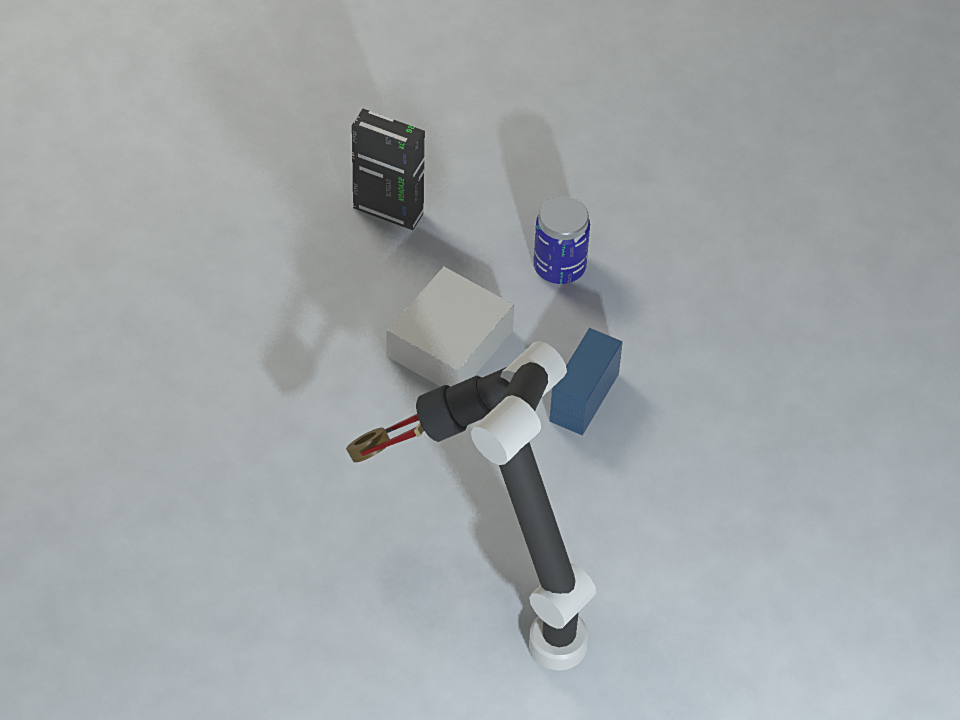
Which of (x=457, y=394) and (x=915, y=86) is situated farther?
(x=915, y=86)

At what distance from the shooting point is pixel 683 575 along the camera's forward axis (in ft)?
11.711

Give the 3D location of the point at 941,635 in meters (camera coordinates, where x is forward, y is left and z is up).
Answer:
(3.526, -0.594, -0.355)

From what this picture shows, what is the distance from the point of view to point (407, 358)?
3739 millimetres

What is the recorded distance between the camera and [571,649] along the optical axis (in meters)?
3.458

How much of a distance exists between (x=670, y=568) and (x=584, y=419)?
0.787 ft

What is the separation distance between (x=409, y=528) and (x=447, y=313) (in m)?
0.321

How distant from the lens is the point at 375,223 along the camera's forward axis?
3.909m

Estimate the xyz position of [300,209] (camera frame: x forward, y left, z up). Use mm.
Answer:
(3921, 257, 216)

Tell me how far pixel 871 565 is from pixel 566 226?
2.058ft

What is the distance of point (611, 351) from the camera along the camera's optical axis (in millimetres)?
3687

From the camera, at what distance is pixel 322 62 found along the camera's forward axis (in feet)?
13.425

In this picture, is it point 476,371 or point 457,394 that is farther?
point 476,371

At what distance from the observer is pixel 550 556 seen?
3332mm

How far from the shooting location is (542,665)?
3.477 m

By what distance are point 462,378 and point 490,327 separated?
8.0cm

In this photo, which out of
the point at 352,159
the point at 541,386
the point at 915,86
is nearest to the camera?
the point at 541,386
